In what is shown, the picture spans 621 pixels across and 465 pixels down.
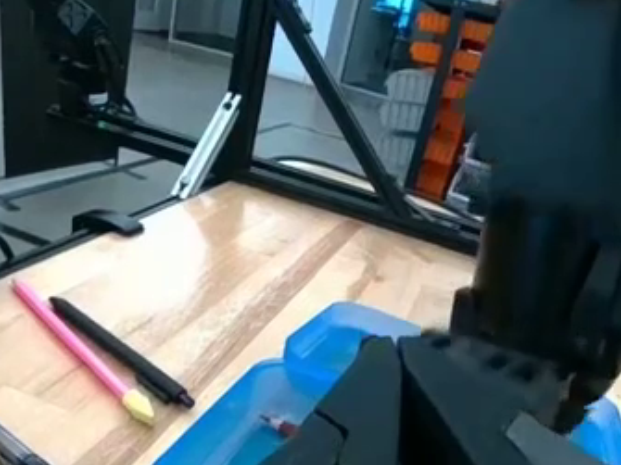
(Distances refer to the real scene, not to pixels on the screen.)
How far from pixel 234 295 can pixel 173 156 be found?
1.180ft

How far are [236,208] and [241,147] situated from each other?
0.101 m

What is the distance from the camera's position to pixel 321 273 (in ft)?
1.849

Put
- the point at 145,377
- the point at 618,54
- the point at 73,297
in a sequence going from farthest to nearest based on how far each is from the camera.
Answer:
1. the point at 73,297
2. the point at 145,377
3. the point at 618,54

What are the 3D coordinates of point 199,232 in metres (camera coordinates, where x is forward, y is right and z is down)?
(0.596, -0.108, 0.000)

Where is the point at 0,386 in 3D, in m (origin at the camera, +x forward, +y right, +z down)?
(0.337, -0.171, 0.085)

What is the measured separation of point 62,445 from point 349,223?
0.453 metres

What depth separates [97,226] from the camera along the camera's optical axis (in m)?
0.555

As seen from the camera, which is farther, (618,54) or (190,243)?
(190,243)

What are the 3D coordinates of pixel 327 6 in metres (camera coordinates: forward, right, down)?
(4.596, 0.131, -1.693)

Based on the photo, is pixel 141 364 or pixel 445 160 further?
pixel 445 160

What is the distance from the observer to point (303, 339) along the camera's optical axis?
0.402 metres

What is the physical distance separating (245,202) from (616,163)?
0.565m

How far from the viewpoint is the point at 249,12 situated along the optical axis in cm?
69.3

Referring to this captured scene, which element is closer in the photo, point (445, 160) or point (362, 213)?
point (362, 213)

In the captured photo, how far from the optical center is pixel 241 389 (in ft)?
1.060

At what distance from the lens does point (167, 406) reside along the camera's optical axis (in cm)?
34.9

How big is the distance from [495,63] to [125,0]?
3076 millimetres

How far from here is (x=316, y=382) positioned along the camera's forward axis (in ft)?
1.128

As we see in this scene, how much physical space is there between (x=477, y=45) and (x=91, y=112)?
193.7cm

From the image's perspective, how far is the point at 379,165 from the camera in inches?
28.08

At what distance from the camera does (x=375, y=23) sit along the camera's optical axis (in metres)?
4.538

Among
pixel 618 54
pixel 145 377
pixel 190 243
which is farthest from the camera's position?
pixel 190 243
